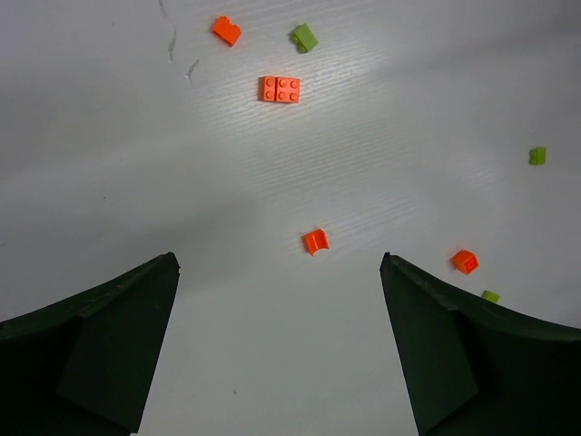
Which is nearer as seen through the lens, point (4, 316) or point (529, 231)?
point (4, 316)

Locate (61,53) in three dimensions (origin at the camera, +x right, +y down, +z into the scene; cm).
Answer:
(-13.4, -9.5, 20.3)

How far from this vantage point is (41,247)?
0.227 meters

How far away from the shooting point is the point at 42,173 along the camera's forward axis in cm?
21.6

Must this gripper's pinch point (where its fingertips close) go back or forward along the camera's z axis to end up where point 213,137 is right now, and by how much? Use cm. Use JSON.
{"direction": "forward", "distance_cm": 9.4}

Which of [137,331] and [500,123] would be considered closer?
[137,331]

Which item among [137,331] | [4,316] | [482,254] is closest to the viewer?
[137,331]

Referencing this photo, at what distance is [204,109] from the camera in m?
0.237

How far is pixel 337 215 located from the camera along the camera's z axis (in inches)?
11.46

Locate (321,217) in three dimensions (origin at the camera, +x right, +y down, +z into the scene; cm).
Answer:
(2.2, -0.1, 28.7)

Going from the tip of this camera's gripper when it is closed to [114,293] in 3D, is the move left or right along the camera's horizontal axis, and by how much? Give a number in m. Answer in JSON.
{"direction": "left", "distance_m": 0.044}

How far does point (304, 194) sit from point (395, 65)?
4.76 inches

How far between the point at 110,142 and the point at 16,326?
0.574 feet

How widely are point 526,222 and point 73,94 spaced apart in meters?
0.411

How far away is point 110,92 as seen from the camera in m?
0.216

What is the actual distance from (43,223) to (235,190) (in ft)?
0.408

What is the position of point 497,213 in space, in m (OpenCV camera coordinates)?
(0.202, -0.004, 0.349)

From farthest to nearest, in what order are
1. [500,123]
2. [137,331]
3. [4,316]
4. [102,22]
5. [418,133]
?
[500,123]
[418,133]
[4,316]
[102,22]
[137,331]

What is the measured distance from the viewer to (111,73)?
214 mm

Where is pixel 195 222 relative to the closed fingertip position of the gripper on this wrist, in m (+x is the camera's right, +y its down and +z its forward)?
(-0.064, -0.016, 0.106)

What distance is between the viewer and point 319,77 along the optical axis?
0.255 meters

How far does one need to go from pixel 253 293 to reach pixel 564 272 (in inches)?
14.48

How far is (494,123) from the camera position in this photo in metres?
0.317

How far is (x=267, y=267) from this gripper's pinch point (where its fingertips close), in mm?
137

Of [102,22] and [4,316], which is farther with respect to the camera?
[4,316]

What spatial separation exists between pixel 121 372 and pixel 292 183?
190 mm

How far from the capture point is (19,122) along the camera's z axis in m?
0.206
